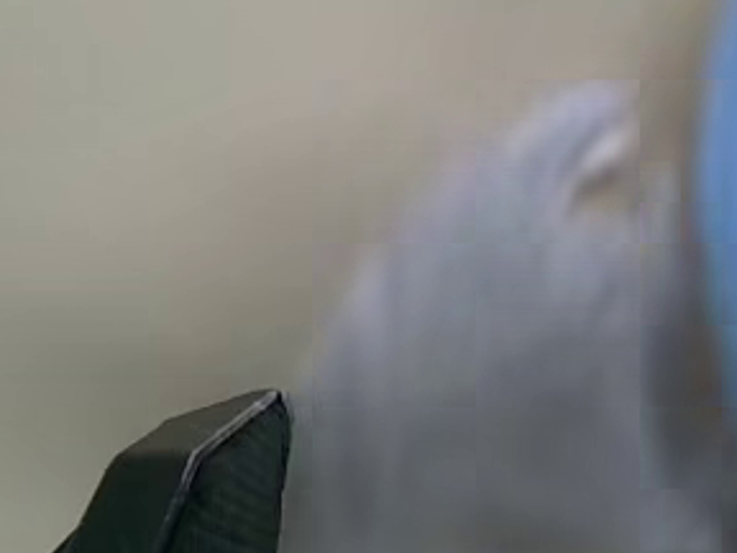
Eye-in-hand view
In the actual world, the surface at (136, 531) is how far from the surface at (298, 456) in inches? Straight line: 1.1 in.
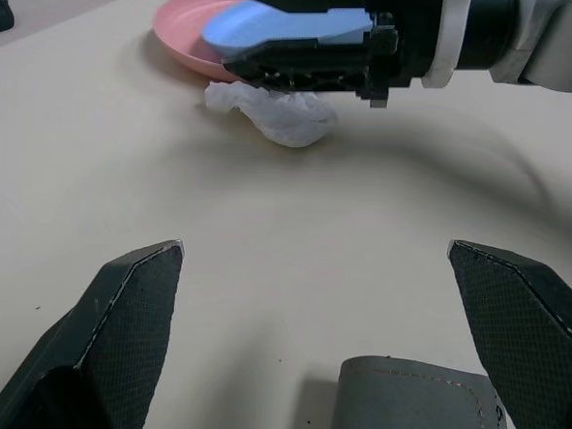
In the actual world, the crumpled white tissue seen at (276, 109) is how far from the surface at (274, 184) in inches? Straight line: 2.5 in.
